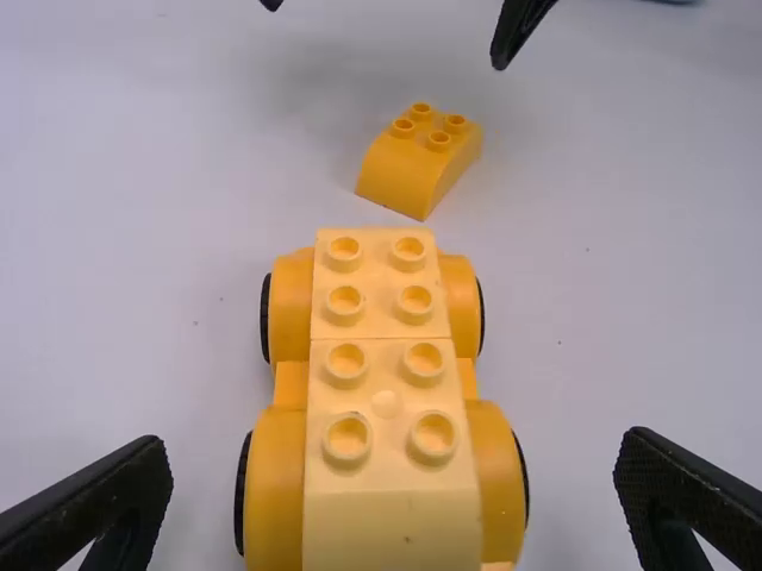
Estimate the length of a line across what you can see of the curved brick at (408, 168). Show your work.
Real span ≈ 5.1 cm
Edge pixels: (379, 203), (456, 114)
Span in pixels = √((456 - 379)² + (203 - 114)²) = 118 px
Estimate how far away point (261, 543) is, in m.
0.086
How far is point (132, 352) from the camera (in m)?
0.141
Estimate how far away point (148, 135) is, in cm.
21.2
